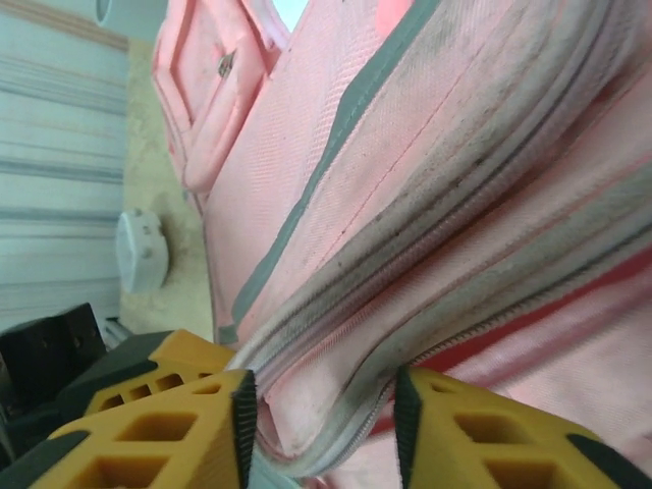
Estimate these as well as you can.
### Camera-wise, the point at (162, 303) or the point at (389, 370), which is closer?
The point at (389, 370) is in front.

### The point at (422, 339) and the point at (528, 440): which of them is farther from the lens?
That would be the point at (422, 339).

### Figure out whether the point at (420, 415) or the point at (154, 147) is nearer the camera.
The closer one is the point at (420, 415).

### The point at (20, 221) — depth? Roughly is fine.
Maybe 0.60 metres.

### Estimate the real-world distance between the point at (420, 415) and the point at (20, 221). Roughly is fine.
0.72 metres or so.

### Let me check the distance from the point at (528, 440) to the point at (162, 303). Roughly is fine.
Somewhere around 0.53 metres.

